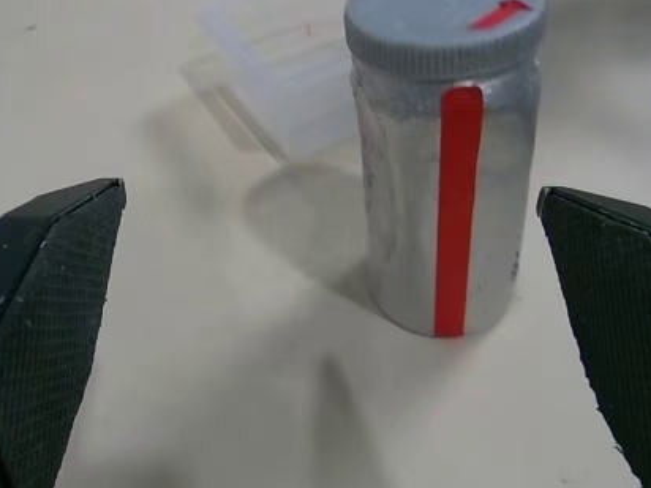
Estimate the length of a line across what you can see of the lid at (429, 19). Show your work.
True span ≈ 4.8 cm
Edge pixels: (345, 19), (544, 19)
Apparent span = 544 − 345 = 199 px
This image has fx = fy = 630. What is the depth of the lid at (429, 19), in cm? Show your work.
Depth = focal length × true span / apparent span = 630 × 4.8 / 199 = 15.2 cm
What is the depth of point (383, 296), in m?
0.20
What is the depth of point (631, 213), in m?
0.08
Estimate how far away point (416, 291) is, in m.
0.19
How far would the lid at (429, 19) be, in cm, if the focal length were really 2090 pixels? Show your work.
Depth = focal length × true span / apparent span = 2090 × 4.8 / 199 = 50.4 cm
